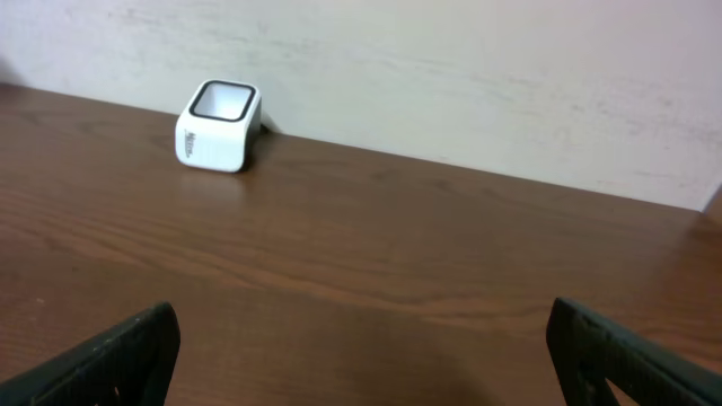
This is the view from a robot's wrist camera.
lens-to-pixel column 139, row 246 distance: 33.9 centimetres
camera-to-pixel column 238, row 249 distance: 35.7 centimetres
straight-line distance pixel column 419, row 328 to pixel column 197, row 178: 32.1 centimetres
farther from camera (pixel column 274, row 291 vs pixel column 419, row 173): pixel column 419, row 173
